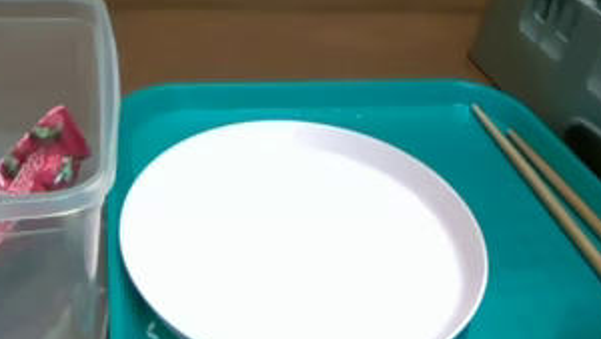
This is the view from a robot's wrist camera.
Out of the spot at pixel (x=523, y=143) and the spot at pixel (x=153, y=41), the one further from the camera is the spot at pixel (x=153, y=41).
Seen from the camera, the spot at pixel (x=467, y=77) lies at a depth of 21.9 in.
From the viewpoint of this photo, the spot at pixel (x=357, y=13) is 25.1 in away.
Taking the spot at pixel (x=83, y=233) as the reference, the spot at pixel (x=251, y=333) is farther away by 3.2 in.
Along the camera's viewing axis, the spot at pixel (x=563, y=269) is 14.4 in out.
The vector from the spot at pixel (x=153, y=41) to the spot at pixel (x=251, y=333) has a length of 12.4 in.
